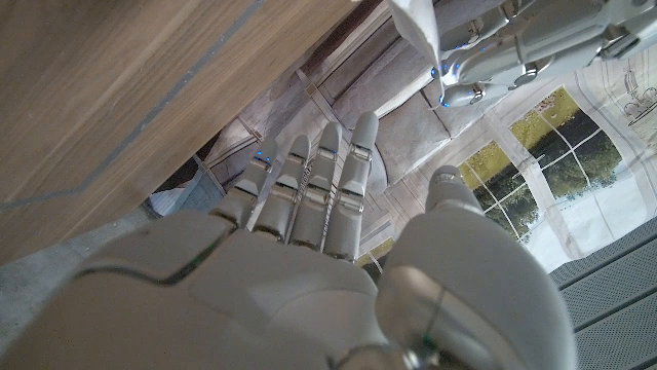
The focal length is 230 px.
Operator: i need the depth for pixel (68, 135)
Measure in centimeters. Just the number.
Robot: 26.8
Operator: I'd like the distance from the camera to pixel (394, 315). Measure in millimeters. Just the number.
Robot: 44
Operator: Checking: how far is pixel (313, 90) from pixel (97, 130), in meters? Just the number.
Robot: 0.408
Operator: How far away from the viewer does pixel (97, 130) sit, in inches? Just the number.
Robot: 11.6
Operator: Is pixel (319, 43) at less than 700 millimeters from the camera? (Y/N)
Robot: Y.
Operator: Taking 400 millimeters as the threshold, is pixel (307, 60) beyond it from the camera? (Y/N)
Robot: Y.
